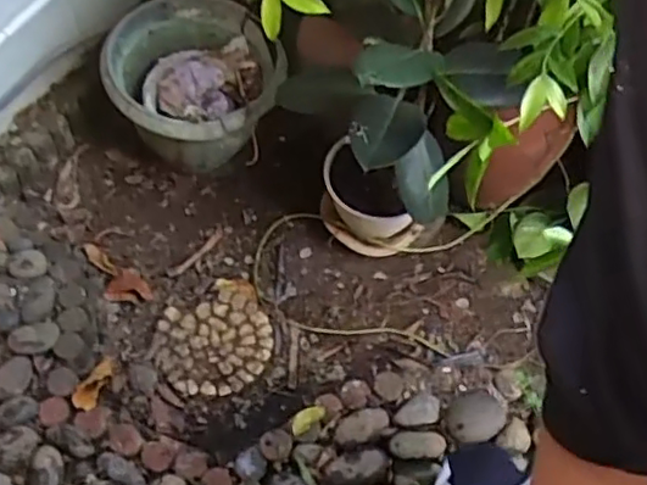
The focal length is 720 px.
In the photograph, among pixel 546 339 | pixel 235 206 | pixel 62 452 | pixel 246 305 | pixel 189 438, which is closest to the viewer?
pixel 546 339

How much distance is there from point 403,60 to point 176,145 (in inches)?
22.86

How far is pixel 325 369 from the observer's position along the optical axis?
58.79 inches

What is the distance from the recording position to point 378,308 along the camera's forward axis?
5.144 feet

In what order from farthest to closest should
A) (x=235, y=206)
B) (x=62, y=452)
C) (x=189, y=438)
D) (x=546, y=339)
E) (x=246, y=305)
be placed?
(x=235, y=206)
(x=246, y=305)
(x=189, y=438)
(x=62, y=452)
(x=546, y=339)

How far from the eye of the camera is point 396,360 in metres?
1.510

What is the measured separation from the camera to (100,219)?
166.3 centimetres

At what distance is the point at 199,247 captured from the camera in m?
1.638

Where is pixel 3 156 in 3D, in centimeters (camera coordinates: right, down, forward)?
(-70.3, -18.9, 156.5)

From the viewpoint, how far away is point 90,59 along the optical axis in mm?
1742

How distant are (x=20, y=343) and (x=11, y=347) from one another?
0.017 m

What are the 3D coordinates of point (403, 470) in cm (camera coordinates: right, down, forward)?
(13.9, 39.6, 124.7)

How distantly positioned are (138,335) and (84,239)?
0.273m

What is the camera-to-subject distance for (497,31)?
1291mm

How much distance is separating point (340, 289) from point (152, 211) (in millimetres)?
482

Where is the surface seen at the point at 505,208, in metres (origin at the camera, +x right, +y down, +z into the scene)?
(0.391, -0.072, 1.591)

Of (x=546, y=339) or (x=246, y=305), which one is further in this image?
(x=246, y=305)

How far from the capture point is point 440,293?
158.9 centimetres

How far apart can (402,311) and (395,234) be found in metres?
0.167

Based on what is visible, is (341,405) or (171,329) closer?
(341,405)

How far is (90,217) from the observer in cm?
165.8

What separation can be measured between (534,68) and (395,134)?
36.9cm

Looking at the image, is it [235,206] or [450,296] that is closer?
[450,296]
